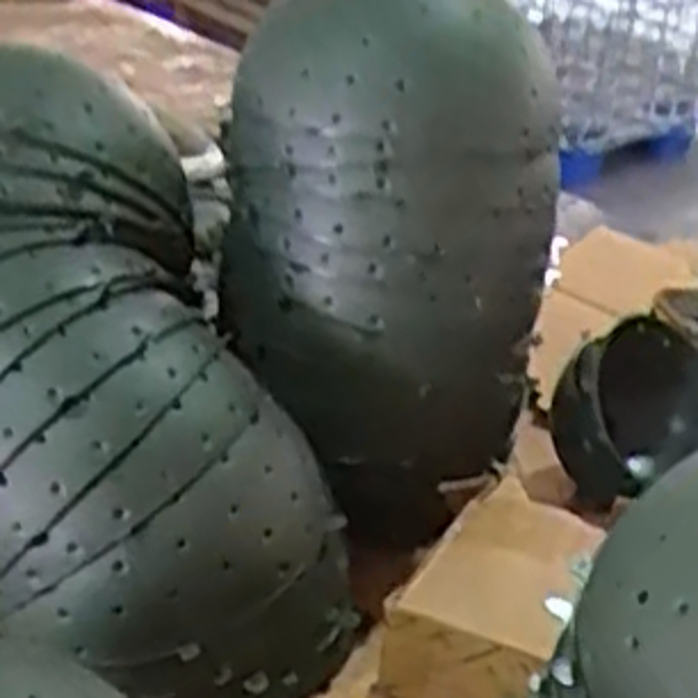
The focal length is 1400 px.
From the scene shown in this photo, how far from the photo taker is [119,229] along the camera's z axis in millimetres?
795

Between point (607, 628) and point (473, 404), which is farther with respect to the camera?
point (473, 404)

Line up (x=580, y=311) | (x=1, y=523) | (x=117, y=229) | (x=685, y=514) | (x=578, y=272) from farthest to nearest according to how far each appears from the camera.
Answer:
1. (x=578, y=272)
2. (x=580, y=311)
3. (x=117, y=229)
4. (x=1, y=523)
5. (x=685, y=514)

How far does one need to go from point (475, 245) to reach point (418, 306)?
1.90 inches

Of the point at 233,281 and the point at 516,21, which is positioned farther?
the point at 233,281

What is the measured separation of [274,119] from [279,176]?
33mm

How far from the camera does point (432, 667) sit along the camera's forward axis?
30.70 inches

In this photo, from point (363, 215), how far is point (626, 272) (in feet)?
2.105

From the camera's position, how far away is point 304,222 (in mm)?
824

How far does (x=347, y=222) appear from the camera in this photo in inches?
31.98

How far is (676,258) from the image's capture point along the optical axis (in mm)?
1440

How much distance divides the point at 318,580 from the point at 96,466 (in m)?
0.147

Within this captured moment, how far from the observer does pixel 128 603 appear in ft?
2.353

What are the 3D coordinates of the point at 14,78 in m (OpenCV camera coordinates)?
(-0.180, -0.146, 0.779)

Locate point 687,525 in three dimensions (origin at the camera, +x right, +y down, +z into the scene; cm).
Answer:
(11.5, 6.0, 46.7)

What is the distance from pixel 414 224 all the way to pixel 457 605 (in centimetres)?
21.8

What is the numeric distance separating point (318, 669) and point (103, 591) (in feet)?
0.479

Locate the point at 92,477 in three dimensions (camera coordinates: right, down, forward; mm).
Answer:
(-130, 65, 711)

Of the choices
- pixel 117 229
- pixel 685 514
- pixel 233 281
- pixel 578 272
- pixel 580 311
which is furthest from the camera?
pixel 578 272

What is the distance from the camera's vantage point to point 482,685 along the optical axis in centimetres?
78.2

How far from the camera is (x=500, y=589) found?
80.6 centimetres

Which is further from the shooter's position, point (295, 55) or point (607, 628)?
point (295, 55)

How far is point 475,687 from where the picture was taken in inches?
30.82
